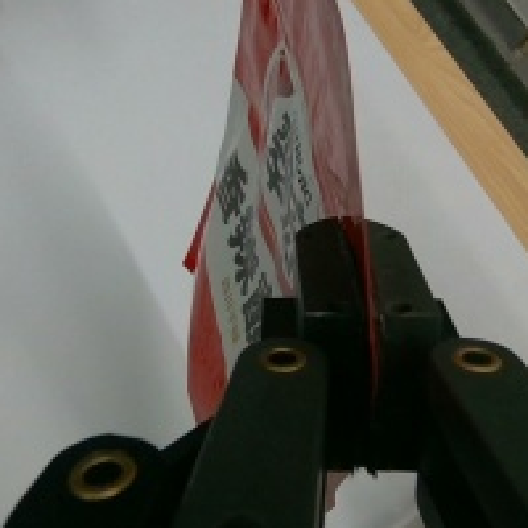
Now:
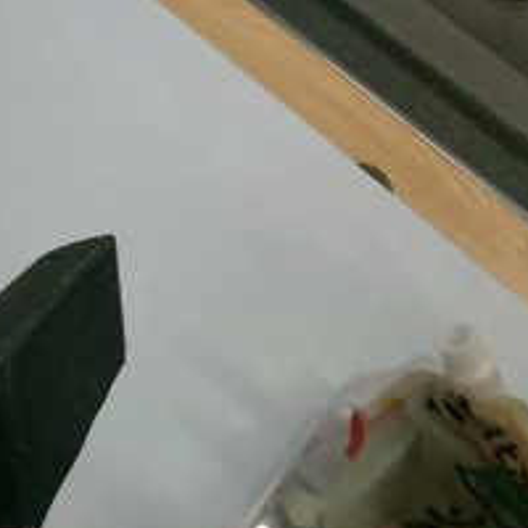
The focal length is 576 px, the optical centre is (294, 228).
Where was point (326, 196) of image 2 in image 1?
[494, 278]
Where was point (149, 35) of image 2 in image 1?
[374, 82]
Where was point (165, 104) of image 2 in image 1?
[372, 147]
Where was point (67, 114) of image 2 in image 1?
hidden
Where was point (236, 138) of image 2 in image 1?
[426, 197]
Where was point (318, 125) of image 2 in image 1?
[500, 207]
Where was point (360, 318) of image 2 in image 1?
hidden
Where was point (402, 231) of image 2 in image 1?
out of view
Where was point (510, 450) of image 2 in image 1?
out of view
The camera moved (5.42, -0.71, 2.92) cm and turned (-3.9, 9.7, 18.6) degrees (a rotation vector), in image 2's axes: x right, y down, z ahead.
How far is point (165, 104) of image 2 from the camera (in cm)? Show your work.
Same point in image 1: (372, 147)
Lens distortion: small
With the camera's turn undone = (372, 147) rotated by (3.9, -9.7, -18.6) degrees = (240, 102)
Shift in x = 240 − 165 = 75 px
Pixels from centre = 240 − 294 = -54 px
Depth = (focal length × move right − pixels from centre × move ahead) / shift = (576 × 5.42 − (-54) × 2.92) / 75 = (3121.92 − (-157.68)) / 75 = 3279.6 / 75 = 43.7 cm
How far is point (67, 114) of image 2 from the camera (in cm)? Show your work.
Same point in image 1: hidden, so can't triangulate
Estimated depth ≈ 40.4 cm
